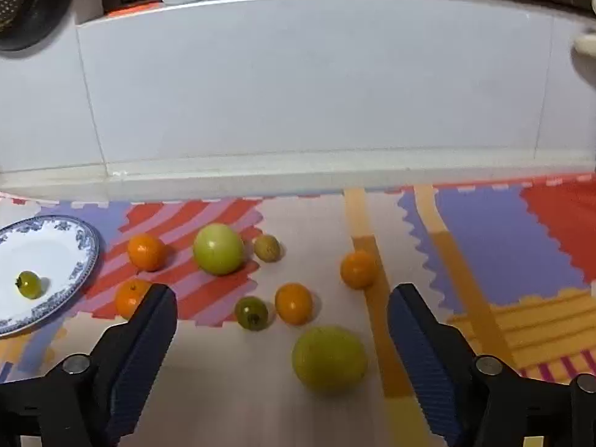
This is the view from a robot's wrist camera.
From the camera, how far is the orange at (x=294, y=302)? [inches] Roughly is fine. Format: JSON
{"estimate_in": 12}
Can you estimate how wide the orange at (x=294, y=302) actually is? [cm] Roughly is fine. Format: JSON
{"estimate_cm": 3}
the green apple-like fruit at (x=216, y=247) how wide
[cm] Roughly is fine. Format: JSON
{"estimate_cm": 5}
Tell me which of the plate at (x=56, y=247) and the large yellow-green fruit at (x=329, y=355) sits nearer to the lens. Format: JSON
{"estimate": "large yellow-green fruit"}
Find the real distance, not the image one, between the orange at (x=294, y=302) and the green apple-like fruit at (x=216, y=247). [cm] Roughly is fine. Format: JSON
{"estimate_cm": 10}
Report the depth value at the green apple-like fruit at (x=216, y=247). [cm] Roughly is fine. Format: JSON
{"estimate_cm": 35}
